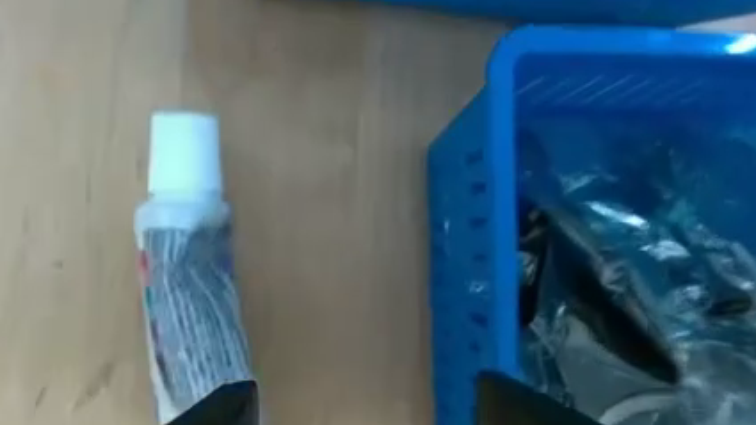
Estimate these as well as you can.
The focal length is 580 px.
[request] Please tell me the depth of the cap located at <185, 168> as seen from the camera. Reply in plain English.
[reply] The z-distance from the camera to the cap located at <185, 168> is 13 cm.
